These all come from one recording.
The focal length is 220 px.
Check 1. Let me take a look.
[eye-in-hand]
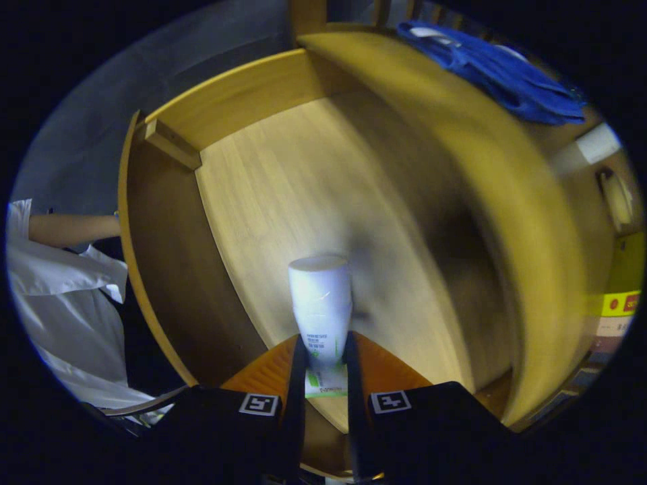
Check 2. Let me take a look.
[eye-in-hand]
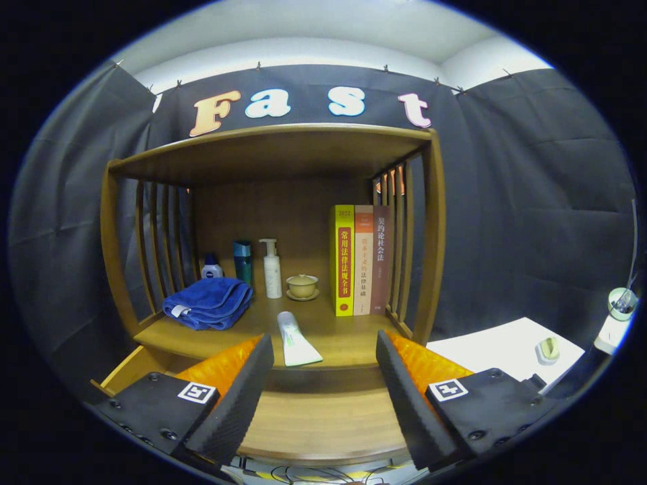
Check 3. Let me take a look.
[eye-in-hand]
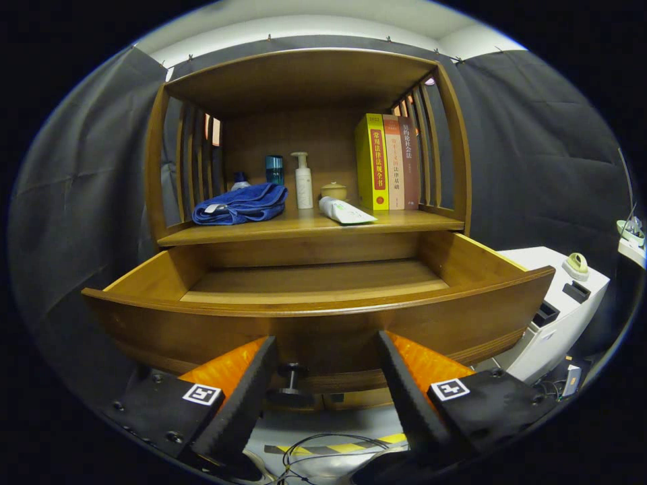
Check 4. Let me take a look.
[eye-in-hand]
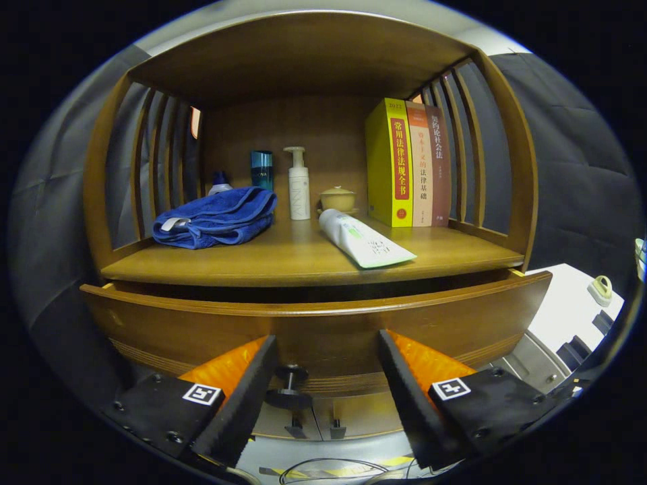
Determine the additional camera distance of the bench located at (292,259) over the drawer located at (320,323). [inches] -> about 4.0 in
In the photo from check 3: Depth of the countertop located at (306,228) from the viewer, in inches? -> about 13.8 in
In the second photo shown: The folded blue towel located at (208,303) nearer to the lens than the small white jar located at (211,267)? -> yes
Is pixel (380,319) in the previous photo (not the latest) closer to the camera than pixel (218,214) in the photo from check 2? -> yes
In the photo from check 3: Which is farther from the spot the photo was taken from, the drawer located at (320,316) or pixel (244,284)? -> pixel (244,284)
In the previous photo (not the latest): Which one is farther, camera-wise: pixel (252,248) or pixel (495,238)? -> pixel (495,238)
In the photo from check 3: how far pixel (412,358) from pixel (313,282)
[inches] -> about 13.1 in
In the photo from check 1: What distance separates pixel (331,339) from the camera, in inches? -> about 4.4 in
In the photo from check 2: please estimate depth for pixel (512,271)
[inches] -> about 40.2 in
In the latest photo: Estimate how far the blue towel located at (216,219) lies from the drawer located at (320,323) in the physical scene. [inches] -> about 9.9 in
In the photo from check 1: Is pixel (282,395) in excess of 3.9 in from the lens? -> no
